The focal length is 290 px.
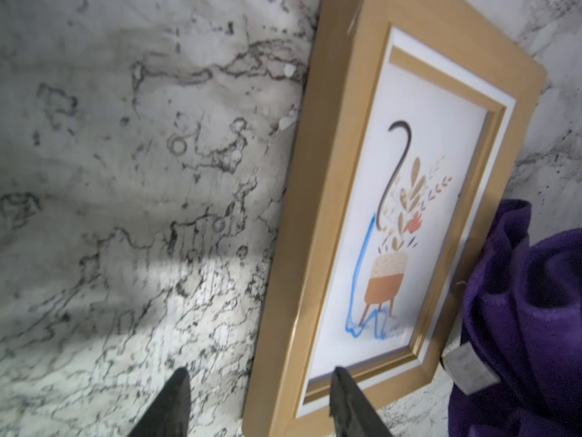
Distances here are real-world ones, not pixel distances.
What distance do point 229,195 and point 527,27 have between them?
18.7 centimetres

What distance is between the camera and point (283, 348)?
0.401 ft

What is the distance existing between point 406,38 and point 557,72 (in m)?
0.17

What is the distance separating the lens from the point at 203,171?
95 millimetres

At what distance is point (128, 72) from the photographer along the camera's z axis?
0.240 feet

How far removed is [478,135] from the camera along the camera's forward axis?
16.7 cm

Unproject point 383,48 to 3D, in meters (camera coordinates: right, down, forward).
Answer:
(0.030, -0.053, 0.103)

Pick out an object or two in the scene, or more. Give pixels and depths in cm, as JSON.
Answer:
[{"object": "blue scribble", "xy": [354, 280], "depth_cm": 14.5}]

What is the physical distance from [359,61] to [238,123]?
0.141 feet

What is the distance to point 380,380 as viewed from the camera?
0.594 feet

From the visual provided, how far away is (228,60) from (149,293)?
7.8 centimetres

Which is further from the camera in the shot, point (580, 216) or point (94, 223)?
point (580, 216)

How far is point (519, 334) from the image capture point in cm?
16.6

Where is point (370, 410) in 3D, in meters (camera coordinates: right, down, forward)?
(0.019, 0.044, 0.077)

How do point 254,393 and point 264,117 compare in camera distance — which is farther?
point 254,393

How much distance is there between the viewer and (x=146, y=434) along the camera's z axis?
64 millimetres

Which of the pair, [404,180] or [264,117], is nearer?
[264,117]

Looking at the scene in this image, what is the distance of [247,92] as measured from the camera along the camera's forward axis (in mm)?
95
